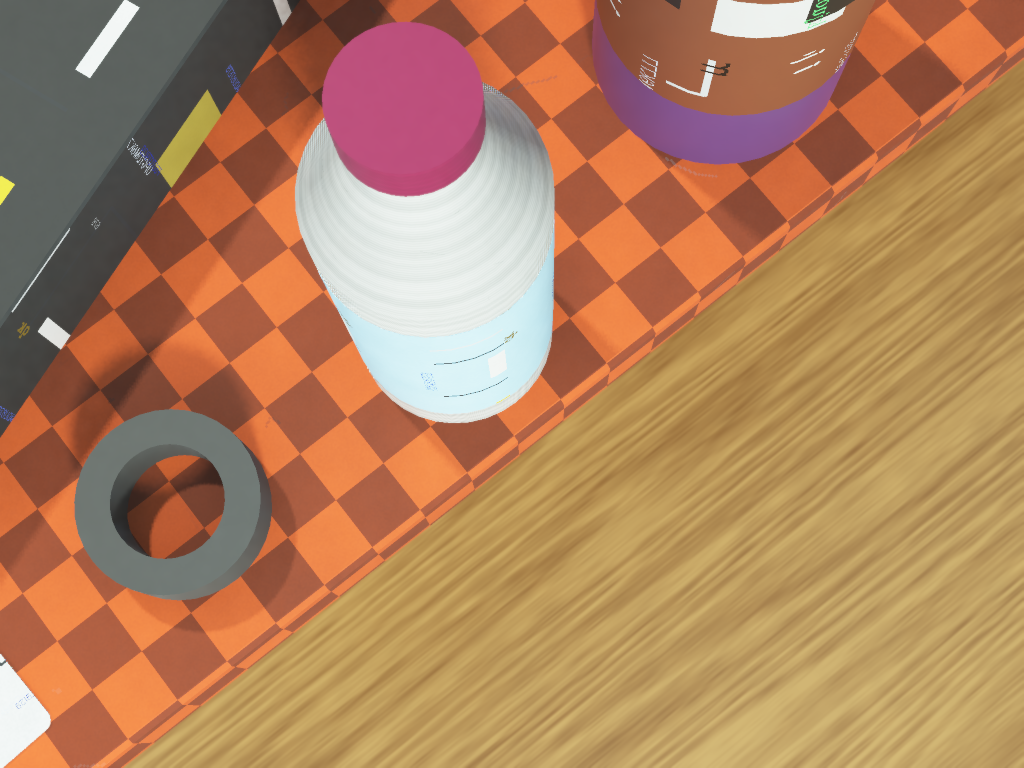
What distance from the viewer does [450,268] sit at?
33.3 cm

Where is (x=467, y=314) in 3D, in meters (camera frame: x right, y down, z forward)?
(-0.010, -0.015, 0.349)

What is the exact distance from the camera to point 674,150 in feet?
1.569

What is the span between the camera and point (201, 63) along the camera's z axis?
0.455 metres

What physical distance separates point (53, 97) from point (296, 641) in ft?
2.567

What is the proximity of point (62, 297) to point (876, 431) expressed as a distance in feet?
2.777

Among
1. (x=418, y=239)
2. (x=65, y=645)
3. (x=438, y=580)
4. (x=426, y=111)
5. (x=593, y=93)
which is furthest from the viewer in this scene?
(x=438, y=580)

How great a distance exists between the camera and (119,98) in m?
0.441

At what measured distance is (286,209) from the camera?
48.2cm

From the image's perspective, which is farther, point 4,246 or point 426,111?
point 4,246

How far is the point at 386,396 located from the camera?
0.470m

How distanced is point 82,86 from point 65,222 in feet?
0.128

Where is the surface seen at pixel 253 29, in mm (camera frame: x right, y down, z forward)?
(-76, -105, 475)

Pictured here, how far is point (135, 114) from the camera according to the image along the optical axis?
44.0cm

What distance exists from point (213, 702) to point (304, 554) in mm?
748

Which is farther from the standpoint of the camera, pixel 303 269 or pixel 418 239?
pixel 303 269

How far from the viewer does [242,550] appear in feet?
1.452
